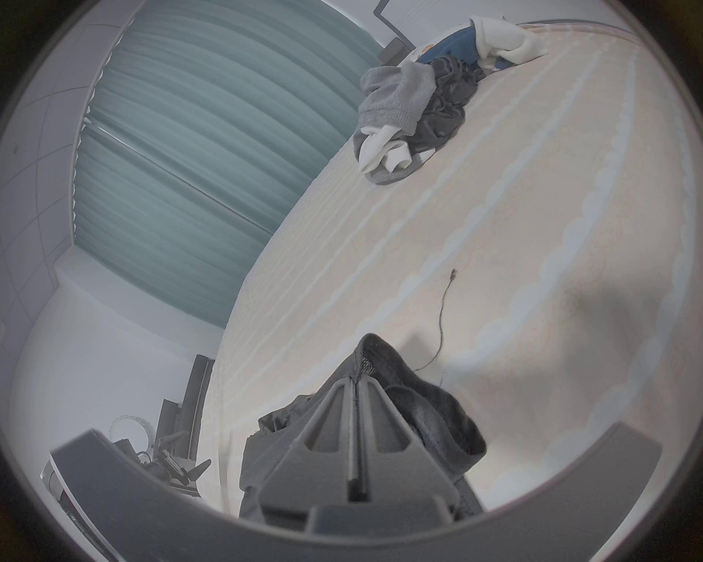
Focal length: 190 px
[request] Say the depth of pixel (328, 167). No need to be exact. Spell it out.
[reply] Nine hundred twenty-three millimetres.
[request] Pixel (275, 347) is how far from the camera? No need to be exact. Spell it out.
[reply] Three hundred twenty-three millimetres.
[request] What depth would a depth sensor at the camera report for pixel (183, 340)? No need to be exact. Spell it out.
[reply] One thousand seven hundred forty-six millimetres.
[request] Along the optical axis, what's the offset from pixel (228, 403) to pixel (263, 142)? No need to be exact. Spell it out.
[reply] Six hundred ninety-six millimetres.
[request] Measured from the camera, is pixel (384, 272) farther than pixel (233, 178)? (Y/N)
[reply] N.
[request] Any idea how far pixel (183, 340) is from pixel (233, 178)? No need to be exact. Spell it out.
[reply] One thousand nine hundred twenty-six millimetres.
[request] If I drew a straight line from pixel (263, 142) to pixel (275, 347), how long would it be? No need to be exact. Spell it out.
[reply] One thousand four hundred sixty-nine millimetres.
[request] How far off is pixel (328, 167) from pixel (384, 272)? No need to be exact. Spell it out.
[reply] Nine hundred fifty-five millimetres.
